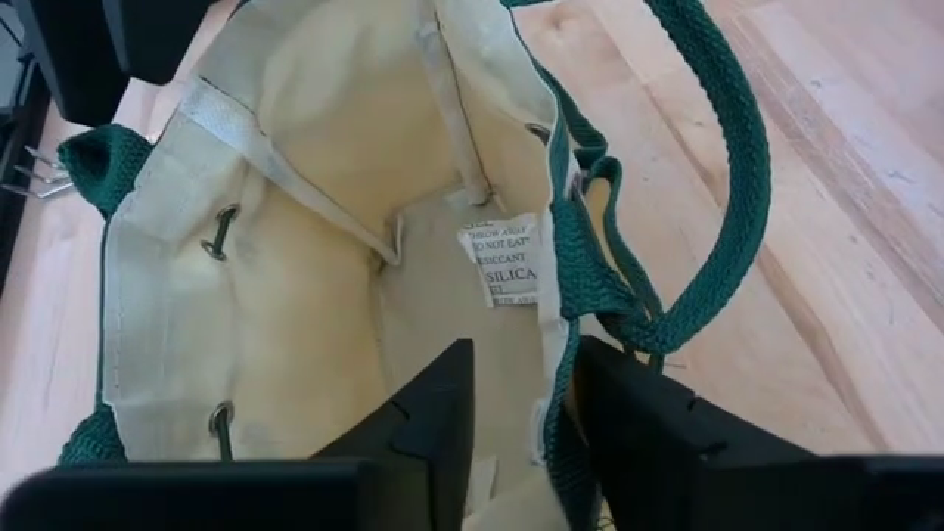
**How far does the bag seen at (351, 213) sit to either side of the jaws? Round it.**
7 cm left

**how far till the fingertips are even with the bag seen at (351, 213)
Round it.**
about 14 cm

